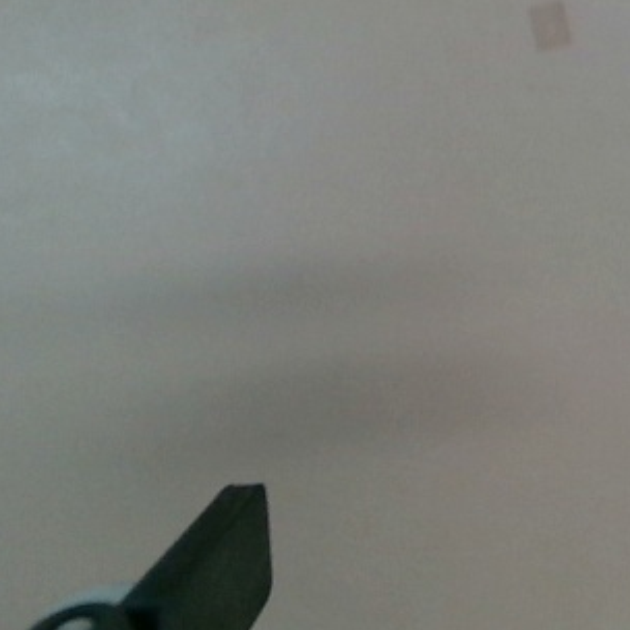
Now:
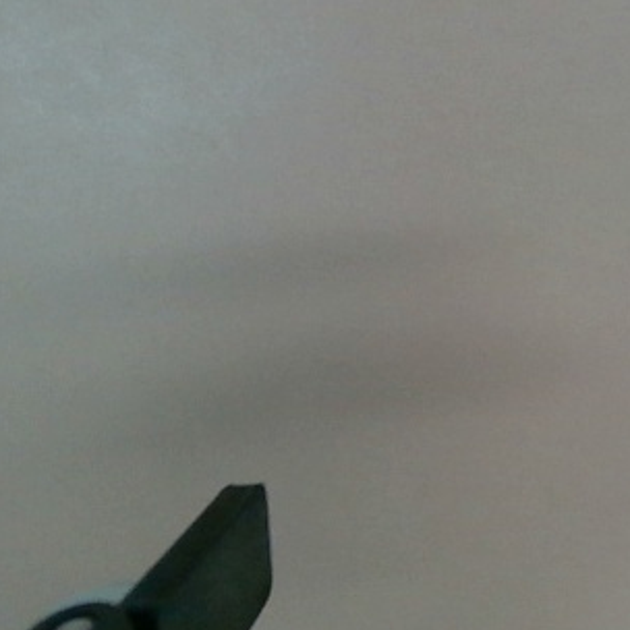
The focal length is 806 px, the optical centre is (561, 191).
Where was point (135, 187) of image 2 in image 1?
[156, 225]
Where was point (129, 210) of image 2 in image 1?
[148, 247]
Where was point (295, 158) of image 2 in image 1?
[318, 201]
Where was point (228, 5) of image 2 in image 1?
[260, 47]
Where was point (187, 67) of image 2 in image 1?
[215, 107]
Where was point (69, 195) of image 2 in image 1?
[89, 231]
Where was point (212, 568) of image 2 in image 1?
on the gripper
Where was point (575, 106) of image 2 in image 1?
[601, 159]
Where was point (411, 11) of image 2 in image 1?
[441, 60]
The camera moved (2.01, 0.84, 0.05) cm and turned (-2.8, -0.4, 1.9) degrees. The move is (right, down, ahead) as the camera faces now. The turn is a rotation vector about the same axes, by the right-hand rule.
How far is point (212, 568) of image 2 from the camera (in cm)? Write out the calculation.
Same point in image 1: it moves with the camera, so can't triangulate
Depth ≈ 12.5 cm
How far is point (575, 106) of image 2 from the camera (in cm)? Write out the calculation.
Same point in image 1: (601, 159)
Lens distortion: small
Corrected for the turn = (601, 159) rotated by (2.8, 0.4, -1.9) degrees = (605, 118)
Disparity in x = 605 - 575 = 30 px
Pixels from centre = 605 - 561 = 44 px
Depth = (focal length × move right - pixels from centre × move ahead) / disparity = (806 × 2.01 - 44 × 0.05) / 30 = (1620.06 - 2.2) / 30 = 1617.86 / 30 = 53.9 cm
